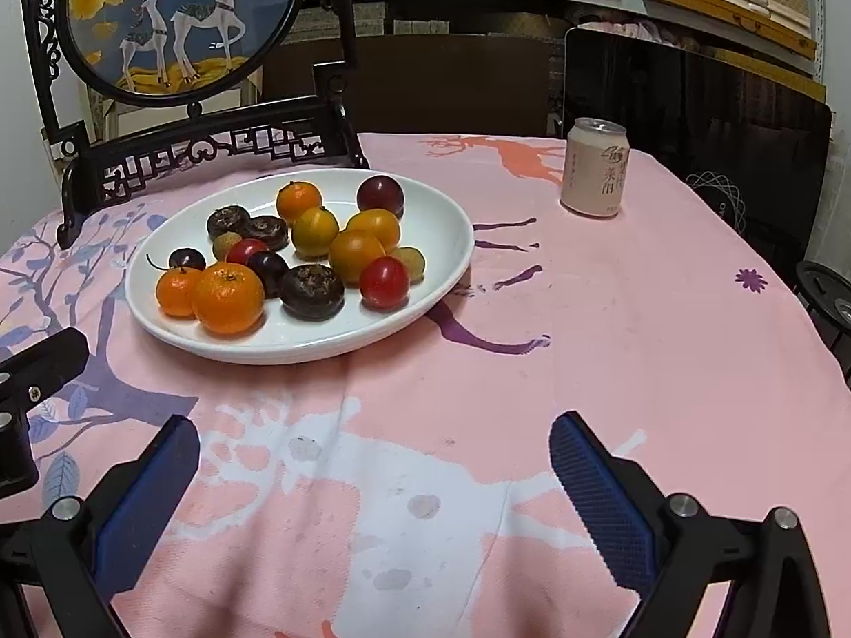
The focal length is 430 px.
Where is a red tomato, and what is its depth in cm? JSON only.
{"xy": [384, 280], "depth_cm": 25.9}
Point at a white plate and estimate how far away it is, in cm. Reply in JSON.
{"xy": [438, 227], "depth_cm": 33.2}
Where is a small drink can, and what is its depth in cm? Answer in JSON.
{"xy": [595, 165], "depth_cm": 34.9}
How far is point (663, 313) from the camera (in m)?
0.252
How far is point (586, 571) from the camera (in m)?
0.132
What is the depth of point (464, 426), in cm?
20.3
